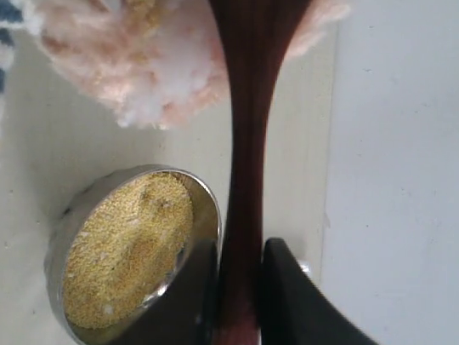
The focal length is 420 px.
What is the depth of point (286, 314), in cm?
8.0
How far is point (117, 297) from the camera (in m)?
0.32
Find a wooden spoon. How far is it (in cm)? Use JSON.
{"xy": [258, 7], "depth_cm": 10.4}
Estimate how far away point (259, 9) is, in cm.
10.4
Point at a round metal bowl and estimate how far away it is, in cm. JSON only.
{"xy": [206, 228], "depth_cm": 35.7}
